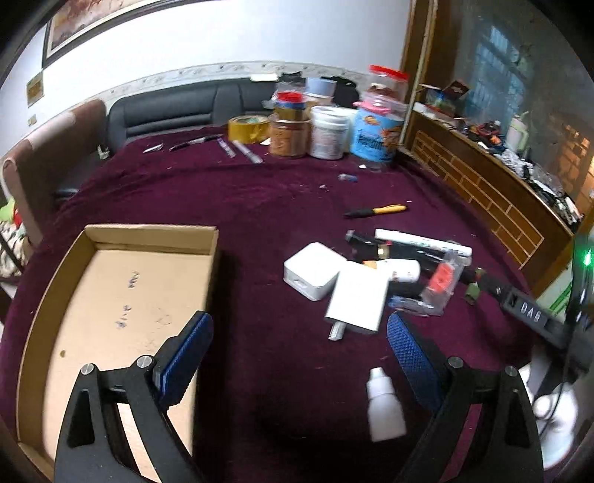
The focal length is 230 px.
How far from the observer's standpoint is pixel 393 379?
0.167 meters

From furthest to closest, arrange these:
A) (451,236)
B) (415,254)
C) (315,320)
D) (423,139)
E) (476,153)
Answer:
(423,139) → (476,153) → (451,236) → (415,254) → (315,320)

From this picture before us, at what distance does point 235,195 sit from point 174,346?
0.283 m

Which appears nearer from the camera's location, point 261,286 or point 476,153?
point 261,286

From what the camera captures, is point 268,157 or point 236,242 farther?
point 268,157

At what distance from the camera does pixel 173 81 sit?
41.88 inches

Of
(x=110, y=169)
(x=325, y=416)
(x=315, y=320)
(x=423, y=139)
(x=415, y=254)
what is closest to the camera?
(x=325, y=416)

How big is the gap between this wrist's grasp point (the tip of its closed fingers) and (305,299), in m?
0.090

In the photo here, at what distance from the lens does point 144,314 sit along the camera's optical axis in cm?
17.7

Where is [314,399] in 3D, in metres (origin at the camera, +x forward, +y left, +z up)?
(0.153, -0.013, -0.117)

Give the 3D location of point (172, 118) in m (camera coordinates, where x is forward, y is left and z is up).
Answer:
(1.079, 0.771, 0.818)

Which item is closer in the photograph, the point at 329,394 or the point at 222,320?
the point at 329,394

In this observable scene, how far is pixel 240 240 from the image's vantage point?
264 millimetres

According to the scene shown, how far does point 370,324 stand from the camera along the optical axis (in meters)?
0.176

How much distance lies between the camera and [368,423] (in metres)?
0.138

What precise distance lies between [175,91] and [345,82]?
1.139 metres

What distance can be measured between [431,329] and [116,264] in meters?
0.367

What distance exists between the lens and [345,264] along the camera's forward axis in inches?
8.10

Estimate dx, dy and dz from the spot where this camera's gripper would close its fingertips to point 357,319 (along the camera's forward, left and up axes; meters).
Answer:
(0.048, -0.049, -0.022)

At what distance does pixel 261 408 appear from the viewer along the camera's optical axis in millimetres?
143

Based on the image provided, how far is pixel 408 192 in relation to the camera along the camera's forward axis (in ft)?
1.319

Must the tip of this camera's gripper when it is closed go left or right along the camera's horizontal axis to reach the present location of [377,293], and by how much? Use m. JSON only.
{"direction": "right", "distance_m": 0.071}

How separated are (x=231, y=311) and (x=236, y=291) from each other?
0.023 meters

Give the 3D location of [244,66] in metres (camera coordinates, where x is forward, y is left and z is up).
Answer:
(1.134, 0.359, 1.243)

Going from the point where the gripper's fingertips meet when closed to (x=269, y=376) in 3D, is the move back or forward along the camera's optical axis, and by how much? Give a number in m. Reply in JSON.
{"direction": "forward", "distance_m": 0.032}

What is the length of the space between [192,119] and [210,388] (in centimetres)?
144.0

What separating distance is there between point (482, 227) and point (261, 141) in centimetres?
51.6
